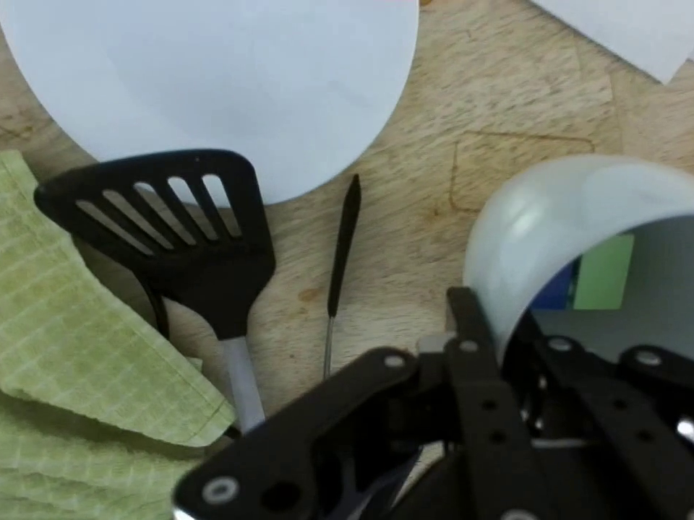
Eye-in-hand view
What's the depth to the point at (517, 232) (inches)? 6.0 in or so.
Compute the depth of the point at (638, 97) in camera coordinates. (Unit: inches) 9.9 in.
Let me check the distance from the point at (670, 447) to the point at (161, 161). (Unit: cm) Approximately 18.7 cm.
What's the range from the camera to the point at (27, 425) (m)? 0.263 m from the camera.
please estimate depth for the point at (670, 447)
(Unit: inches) I'd estimate 3.2 in.
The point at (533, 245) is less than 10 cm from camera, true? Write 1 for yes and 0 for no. 0
